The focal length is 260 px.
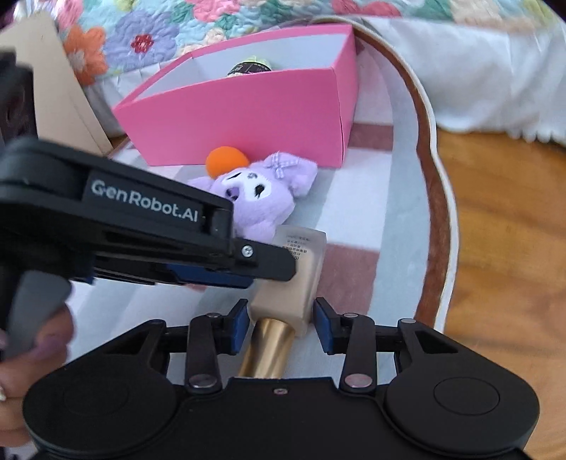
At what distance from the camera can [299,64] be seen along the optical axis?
0.344m

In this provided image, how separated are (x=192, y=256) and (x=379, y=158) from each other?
24.4cm

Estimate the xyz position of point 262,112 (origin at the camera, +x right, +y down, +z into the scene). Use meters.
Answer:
(-0.018, -0.122, 0.223)

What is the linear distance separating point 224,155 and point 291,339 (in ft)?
0.648

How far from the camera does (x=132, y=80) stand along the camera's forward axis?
407 millimetres

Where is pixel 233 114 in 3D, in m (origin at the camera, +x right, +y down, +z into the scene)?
(-0.047, -0.127, 0.234)

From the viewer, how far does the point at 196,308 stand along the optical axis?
19.3 centimetres

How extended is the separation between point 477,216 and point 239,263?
8.97 inches

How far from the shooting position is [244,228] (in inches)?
7.63

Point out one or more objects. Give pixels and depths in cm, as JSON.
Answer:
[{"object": "bottle", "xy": [297, 279], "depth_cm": 13.5}, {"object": "plush toy", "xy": [261, 201], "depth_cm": 19.7}, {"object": "pink box", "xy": [247, 120], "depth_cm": 23.6}, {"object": "orange sponge", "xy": [224, 161], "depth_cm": 25.2}]

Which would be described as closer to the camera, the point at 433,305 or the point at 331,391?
the point at 331,391

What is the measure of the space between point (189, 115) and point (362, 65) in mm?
250

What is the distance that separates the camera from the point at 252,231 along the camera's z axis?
0.190 m

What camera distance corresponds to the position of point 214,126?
0.834 feet

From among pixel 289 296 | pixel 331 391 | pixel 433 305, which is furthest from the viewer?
pixel 433 305

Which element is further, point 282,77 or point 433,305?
point 282,77

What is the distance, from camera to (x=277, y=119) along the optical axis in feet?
0.741

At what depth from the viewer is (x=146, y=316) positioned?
195 mm
